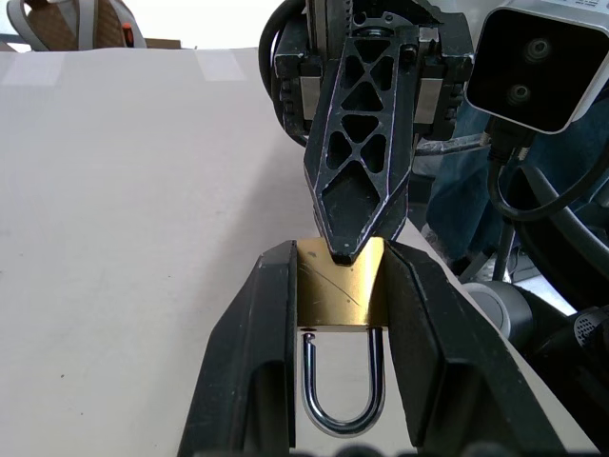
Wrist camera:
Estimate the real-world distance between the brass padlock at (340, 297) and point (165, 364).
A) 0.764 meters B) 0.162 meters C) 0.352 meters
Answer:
B) 0.162 meters
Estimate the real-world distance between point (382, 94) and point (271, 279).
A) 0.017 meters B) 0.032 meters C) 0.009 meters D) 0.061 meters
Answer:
D) 0.061 meters
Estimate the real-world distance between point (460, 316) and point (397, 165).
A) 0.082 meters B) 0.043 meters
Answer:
B) 0.043 meters
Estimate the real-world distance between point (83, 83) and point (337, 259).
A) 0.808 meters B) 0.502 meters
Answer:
B) 0.502 meters
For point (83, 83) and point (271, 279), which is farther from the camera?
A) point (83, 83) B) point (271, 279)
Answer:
A) point (83, 83)
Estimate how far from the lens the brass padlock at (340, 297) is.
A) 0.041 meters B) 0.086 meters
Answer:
B) 0.086 meters
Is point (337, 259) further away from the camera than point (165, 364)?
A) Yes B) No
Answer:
B) No
